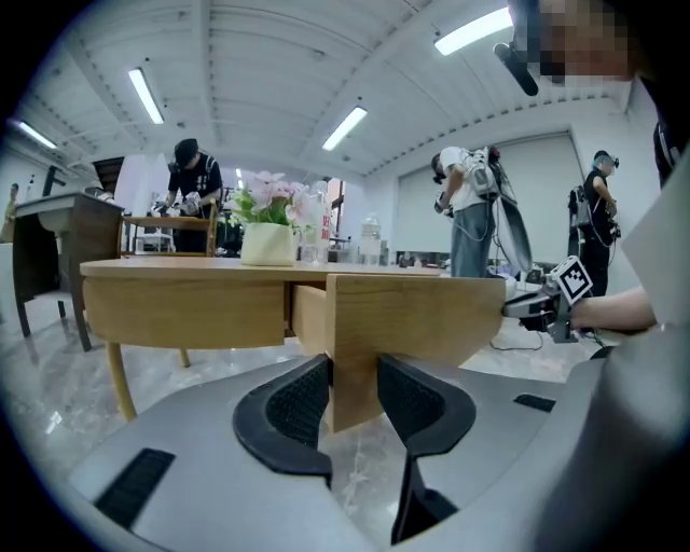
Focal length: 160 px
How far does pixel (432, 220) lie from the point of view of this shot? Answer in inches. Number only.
113.8
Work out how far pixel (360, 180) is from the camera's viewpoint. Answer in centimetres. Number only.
421.9
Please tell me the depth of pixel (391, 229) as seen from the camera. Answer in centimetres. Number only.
355.4
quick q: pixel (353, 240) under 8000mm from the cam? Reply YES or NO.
YES
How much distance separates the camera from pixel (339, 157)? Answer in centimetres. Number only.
336.3
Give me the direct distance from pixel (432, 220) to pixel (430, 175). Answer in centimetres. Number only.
99.1
